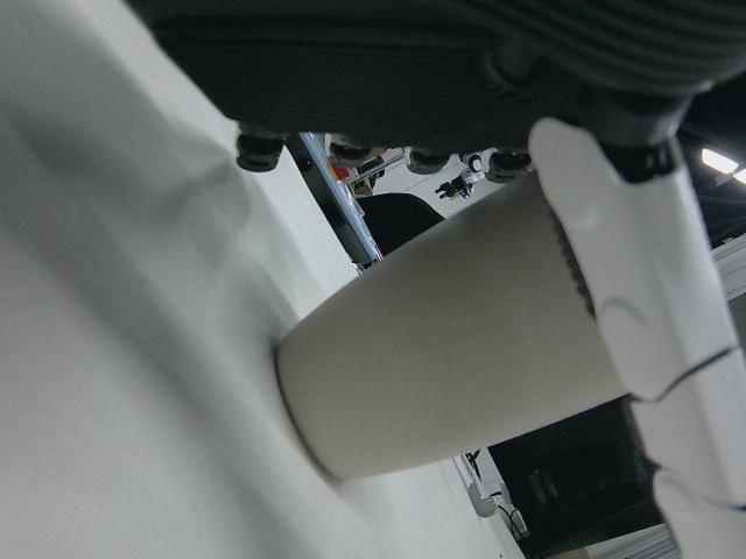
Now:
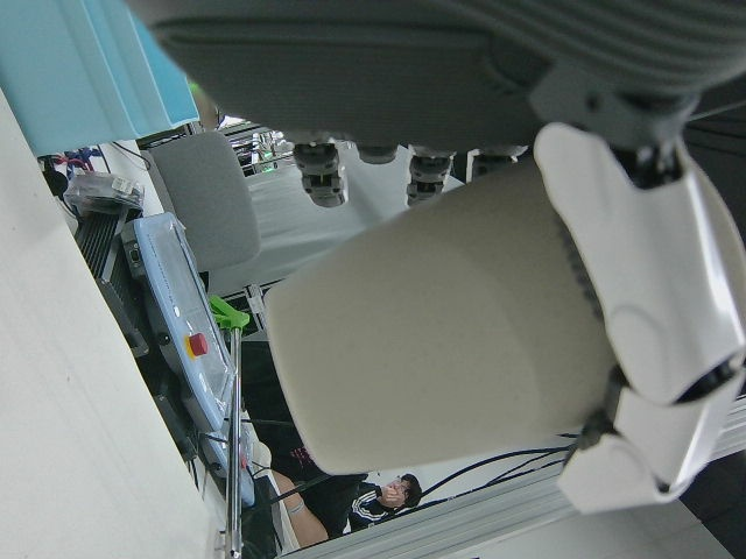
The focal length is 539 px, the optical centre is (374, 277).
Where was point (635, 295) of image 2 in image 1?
moved
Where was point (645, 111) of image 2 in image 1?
on the gripper
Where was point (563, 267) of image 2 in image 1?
moved
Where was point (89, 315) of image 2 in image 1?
hidden
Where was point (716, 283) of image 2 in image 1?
moved
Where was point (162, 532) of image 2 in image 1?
hidden
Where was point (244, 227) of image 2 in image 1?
hidden
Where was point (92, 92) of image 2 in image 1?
out of view
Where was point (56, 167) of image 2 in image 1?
out of view
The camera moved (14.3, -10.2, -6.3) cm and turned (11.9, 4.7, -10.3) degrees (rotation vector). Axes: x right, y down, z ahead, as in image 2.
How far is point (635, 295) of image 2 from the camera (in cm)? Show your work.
Match in image 1: it moved, so can't triangulate
Estimated depth ≈ 7.8 cm
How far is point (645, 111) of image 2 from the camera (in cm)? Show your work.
Match in image 1: it moves with the camera, so can't triangulate
Estimated depth ≈ 6.5 cm
